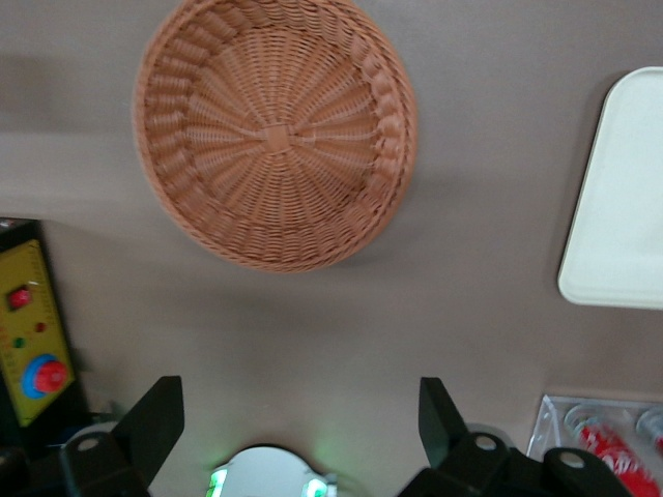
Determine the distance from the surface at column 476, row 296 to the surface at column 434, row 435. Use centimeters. approx 42cm
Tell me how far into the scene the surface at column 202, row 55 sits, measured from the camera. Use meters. Around 0.42m.
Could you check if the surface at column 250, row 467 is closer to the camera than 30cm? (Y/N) N
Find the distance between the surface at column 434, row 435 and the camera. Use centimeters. Looks like 12cm.
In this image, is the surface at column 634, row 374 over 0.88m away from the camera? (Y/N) N
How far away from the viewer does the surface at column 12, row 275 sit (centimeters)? 50cm.
